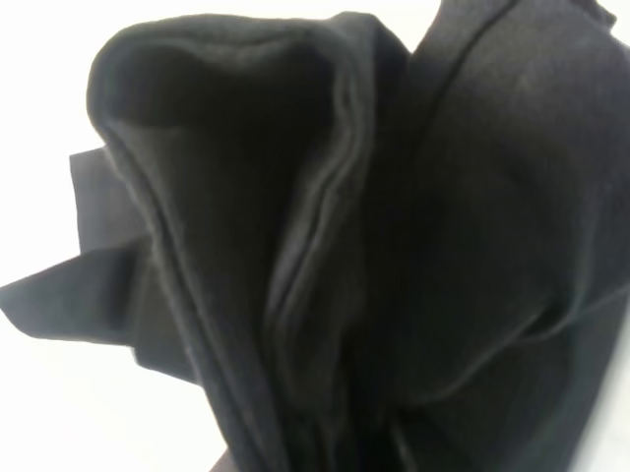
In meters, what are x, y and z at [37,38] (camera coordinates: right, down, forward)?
(-0.165, -0.121, 0.360)

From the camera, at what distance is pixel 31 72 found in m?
0.359

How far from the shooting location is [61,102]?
1.156 feet

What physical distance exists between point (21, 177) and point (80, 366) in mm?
119

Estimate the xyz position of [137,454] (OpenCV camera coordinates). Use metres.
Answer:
(-0.096, 0.118, 0.328)

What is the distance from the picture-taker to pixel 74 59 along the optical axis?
351 millimetres

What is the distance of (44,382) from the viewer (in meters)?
0.346

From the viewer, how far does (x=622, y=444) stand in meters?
0.246

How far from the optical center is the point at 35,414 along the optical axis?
34.7 centimetres

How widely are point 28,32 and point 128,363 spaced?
0.683 ft

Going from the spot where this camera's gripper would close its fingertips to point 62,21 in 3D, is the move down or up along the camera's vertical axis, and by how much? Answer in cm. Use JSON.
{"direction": "up", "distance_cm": 16.1}

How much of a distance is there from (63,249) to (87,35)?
4.96 inches

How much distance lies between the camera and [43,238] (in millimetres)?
352

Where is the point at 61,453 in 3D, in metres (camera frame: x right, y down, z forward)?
(-0.143, 0.122, 0.342)

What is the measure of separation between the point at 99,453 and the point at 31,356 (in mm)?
70

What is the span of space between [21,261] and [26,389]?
7.5 centimetres

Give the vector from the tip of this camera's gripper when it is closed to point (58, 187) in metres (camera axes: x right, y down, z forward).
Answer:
(-0.154, -0.062, 0.231)

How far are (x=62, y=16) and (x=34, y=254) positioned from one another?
0.143 metres

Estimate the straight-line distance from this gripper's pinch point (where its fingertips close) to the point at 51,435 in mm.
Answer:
284

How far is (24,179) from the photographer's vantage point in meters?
0.358

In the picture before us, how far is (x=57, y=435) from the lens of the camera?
34.3 centimetres
